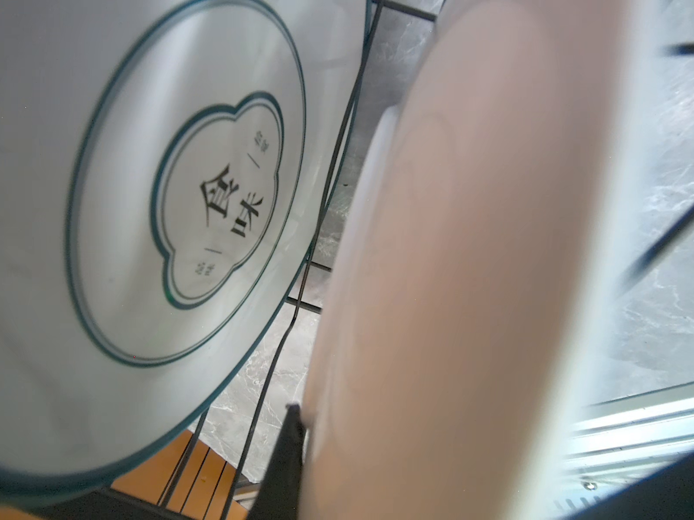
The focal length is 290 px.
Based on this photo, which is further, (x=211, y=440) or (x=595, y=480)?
(x=211, y=440)

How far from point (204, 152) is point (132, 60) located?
30 mm

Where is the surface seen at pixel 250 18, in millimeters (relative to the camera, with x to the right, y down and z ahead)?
(-30, -70, 86)

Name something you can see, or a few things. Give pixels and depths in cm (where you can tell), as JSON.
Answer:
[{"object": "cream plate", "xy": [470, 293]}, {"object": "white plate", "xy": [133, 203], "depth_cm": 7.2}]

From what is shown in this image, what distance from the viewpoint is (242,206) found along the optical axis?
11.9cm

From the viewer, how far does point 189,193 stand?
0.09 m

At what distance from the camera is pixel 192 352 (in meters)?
0.12

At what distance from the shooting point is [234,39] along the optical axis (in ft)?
0.27

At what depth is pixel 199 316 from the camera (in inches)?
4.62

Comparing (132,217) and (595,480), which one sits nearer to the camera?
(132,217)

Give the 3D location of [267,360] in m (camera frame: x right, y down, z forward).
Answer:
(-0.080, 0.092, 0.281)

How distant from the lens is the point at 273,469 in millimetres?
66

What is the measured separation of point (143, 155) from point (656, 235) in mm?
259

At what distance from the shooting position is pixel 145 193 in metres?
0.07

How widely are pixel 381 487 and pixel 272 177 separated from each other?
117 millimetres

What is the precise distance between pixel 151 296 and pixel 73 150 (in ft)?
0.15

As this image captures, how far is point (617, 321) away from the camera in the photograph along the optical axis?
22.1 centimetres

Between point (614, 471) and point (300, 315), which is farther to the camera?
point (614, 471)
